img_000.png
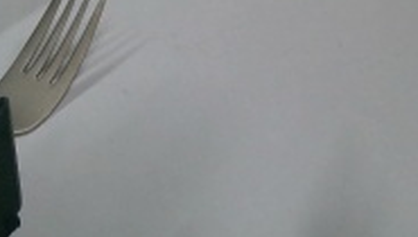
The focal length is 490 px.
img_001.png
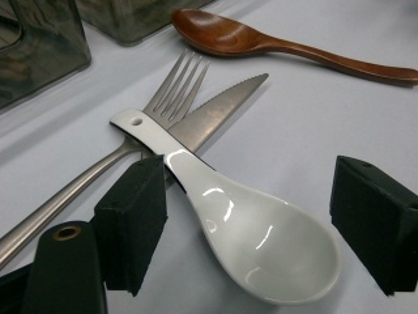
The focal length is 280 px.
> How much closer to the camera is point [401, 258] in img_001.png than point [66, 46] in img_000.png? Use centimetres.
12.2
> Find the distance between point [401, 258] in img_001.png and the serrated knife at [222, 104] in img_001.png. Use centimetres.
12.7
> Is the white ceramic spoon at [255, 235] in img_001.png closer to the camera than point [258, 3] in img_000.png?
Yes
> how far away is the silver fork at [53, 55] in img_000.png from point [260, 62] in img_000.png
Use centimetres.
8.1
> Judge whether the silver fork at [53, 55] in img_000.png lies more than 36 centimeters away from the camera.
No
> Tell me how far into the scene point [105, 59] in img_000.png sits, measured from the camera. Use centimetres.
18.9
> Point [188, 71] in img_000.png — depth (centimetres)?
18.9
